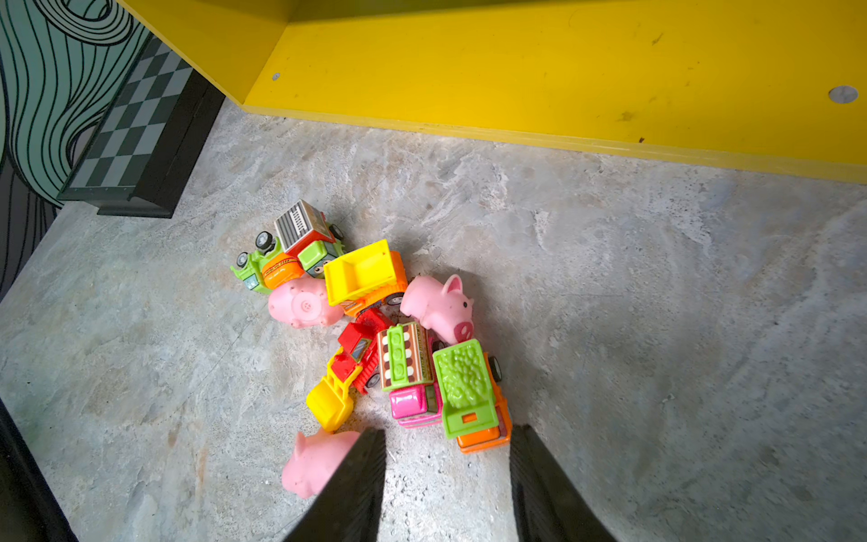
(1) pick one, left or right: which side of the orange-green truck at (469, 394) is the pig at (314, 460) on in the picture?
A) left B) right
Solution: A)
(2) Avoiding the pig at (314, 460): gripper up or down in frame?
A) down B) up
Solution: B)
